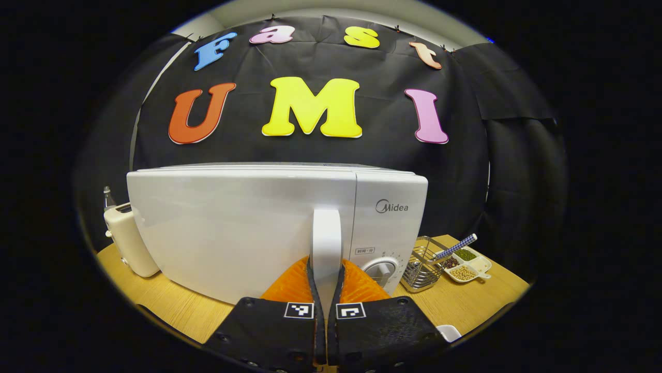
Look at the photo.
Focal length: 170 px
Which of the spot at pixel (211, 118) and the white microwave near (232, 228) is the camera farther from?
the spot at pixel (211, 118)

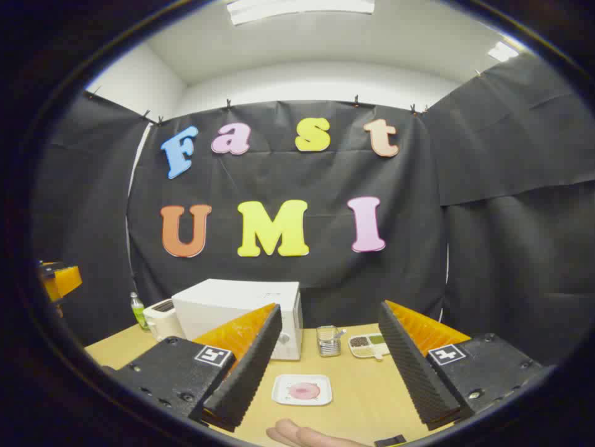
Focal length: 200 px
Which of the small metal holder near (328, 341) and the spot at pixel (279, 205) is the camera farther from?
the spot at pixel (279, 205)

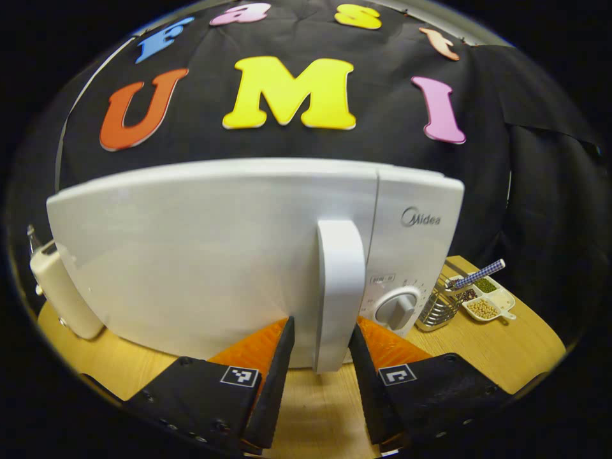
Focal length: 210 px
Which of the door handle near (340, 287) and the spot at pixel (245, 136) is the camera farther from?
the spot at pixel (245, 136)

